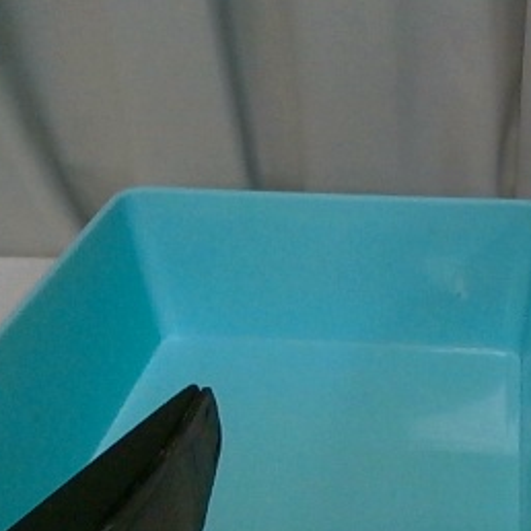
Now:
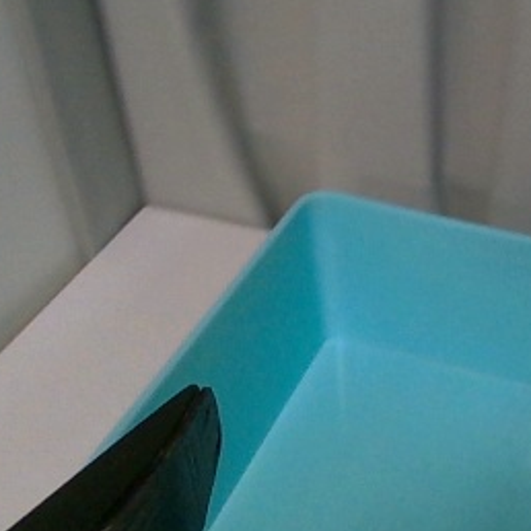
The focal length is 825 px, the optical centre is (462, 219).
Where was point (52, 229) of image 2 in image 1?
out of view
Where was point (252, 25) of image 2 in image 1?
[51, 52]
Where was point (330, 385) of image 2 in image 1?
[169, 378]
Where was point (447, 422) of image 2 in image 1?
[287, 390]
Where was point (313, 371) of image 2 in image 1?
[152, 369]
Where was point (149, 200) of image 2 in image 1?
out of view
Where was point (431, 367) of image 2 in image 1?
[267, 347]
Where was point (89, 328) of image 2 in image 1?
out of view
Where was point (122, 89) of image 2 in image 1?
out of view
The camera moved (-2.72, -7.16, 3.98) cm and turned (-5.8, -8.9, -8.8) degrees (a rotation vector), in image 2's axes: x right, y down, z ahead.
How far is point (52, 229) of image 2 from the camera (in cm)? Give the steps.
In image 1: out of view, so can't triangulate
Estimated depth ≈ 49.8 cm
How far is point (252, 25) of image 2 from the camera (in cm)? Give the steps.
In image 1: (51, 52)
Lens distortion: small
Corrected for the turn = (51, 52) rotated by (5.8, 8.9, 8.8) degrees = (226, -74)
Disparity in y = -74 − 25 = -99 px
Pixels from centre = -74 − 219 = -293 px
Depth = (focal length × move down − pixels from centre × move ahead) / disparity = (825 × (-7.16) − (-293) × 3.98) / (-99) = (-5907 − (-1166.14)) / (-99) = -4740.86 / (-99) = 47.9 cm
